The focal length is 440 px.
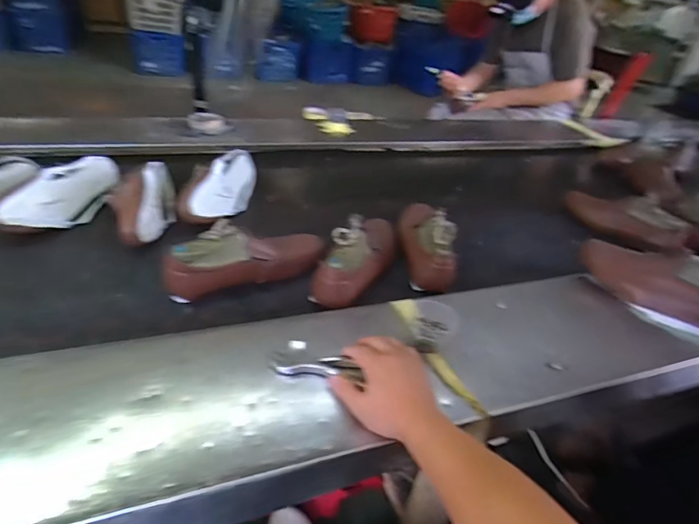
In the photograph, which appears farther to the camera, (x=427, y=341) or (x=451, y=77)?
(x=451, y=77)

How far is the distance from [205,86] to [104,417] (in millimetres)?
1208

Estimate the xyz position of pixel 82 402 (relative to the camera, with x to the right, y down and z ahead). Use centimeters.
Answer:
(-29.1, 15.3, 48.3)

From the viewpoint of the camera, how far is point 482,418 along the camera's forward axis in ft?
1.729

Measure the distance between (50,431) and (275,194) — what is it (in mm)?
698

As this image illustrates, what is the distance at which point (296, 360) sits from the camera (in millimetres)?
557

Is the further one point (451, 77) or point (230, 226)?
point (451, 77)

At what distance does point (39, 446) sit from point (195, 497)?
16.9 cm

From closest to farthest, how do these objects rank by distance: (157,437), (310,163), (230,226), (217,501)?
(217,501)
(157,437)
(230,226)
(310,163)

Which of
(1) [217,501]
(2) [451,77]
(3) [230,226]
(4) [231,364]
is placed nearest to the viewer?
(1) [217,501]

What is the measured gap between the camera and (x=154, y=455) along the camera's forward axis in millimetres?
454

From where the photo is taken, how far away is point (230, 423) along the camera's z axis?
495 mm

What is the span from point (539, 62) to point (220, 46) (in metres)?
1.245

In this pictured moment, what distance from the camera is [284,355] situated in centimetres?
56.3

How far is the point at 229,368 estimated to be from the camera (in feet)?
1.788

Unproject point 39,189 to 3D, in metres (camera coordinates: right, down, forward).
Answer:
(-0.536, -0.125, 0.765)

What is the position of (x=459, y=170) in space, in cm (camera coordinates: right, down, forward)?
(29.0, -24.1, 116.3)

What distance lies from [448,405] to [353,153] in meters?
0.917

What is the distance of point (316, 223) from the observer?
1.057 meters

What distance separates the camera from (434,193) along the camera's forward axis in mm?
1148

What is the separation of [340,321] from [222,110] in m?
1.115

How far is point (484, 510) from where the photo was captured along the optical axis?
1.146 ft

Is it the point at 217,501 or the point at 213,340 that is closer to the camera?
the point at 217,501
